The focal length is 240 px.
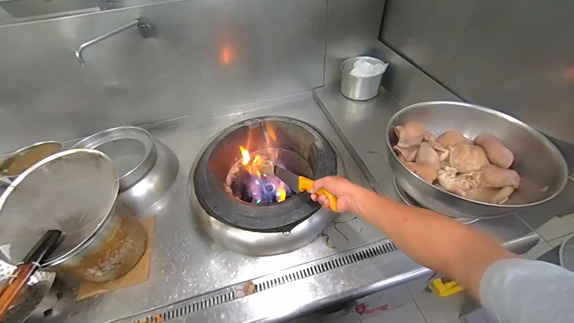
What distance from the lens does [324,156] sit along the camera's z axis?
80.4 cm

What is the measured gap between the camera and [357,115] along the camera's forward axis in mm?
1145

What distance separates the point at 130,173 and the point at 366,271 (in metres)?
0.84

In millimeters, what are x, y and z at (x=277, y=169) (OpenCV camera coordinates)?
(-30, 24, 765)

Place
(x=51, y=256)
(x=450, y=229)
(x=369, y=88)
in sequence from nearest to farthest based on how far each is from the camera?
(x=450, y=229), (x=51, y=256), (x=369, y=88)

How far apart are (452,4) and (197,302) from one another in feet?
3.79

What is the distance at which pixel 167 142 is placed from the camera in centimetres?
114.6

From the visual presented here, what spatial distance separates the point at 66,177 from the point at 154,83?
0.57m

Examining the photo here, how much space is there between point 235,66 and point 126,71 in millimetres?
445

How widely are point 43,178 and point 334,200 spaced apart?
0.72 metres

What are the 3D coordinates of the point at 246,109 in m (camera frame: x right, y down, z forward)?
(-0.207, -0.262, 1.224)

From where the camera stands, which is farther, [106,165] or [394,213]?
[106,165]

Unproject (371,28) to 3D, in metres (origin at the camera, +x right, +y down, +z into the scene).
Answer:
(0.386, -0.606, 1.100)

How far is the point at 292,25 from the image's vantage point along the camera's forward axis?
3.426 feet

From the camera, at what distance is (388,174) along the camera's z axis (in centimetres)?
83.2

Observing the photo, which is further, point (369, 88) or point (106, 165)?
point (369, 88)

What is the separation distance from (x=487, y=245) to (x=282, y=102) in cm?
104.7

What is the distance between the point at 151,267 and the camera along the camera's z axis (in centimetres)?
73.5

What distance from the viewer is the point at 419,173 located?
0.65 metres

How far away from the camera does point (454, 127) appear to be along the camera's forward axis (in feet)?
2.53

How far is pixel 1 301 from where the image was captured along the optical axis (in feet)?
1.52

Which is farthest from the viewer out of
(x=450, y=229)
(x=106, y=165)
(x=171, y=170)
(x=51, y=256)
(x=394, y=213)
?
(x=171, y=170)
